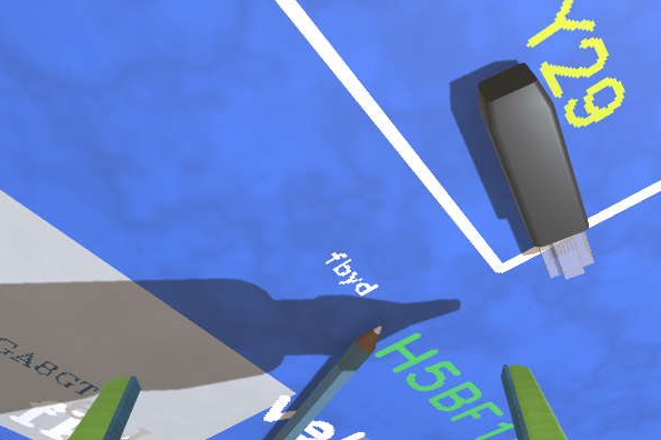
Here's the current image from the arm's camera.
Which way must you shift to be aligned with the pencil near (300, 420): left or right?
left
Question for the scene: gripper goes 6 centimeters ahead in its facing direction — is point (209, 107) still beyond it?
no
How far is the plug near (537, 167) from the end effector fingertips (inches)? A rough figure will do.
3 inches
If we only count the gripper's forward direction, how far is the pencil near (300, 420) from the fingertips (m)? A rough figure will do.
0.02 meters
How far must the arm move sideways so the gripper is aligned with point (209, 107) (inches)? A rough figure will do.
1 inch to the left
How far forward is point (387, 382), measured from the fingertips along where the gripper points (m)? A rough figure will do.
0.03 meters
